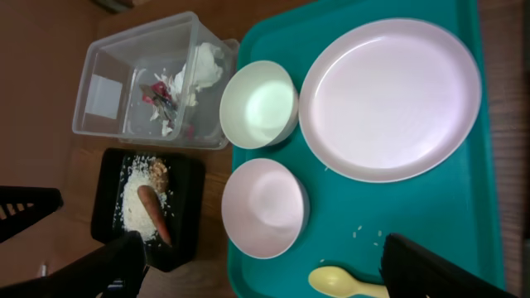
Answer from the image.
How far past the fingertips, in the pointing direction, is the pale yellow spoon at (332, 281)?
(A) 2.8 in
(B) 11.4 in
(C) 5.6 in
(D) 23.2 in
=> C
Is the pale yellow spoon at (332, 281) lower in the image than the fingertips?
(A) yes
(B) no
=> A
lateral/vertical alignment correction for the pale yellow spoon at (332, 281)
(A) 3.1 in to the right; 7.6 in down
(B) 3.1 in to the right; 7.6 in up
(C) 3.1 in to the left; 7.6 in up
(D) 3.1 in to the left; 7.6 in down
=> A
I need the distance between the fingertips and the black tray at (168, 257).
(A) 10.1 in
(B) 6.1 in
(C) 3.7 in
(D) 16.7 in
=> D
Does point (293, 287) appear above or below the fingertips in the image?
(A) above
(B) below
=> B
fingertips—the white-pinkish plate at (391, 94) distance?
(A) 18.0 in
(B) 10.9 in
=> B
